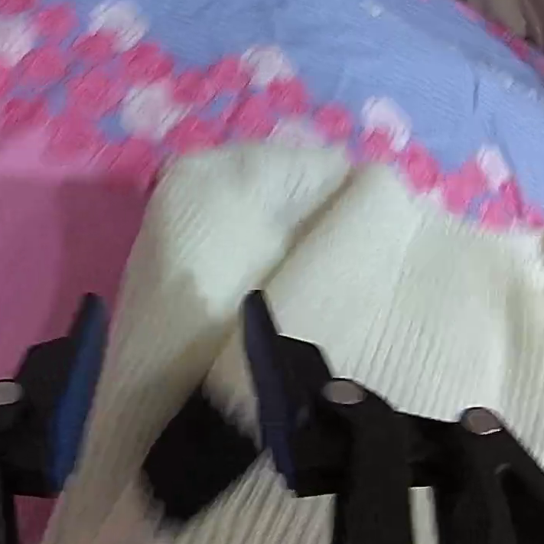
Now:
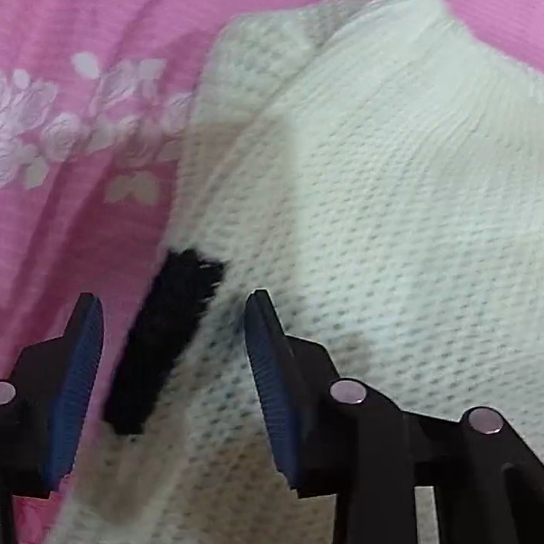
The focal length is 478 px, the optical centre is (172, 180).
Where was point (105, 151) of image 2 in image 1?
out of view
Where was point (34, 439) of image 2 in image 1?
on the gripper
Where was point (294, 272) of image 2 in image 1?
out of view
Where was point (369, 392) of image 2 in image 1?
on the gripper
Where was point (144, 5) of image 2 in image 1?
hidden
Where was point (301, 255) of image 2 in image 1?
out of view
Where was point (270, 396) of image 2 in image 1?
on the gripper
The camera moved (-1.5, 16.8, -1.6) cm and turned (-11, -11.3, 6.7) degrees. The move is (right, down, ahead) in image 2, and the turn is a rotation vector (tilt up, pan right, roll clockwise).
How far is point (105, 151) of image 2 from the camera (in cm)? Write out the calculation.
Same point in image 1: out of view, so can't triangulate
Depth ≈ 19.6 cm
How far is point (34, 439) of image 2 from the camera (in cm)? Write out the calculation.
Same point in image 1: it moves with the camera, so can't triangulate
Depth ≈ 7.0 cm
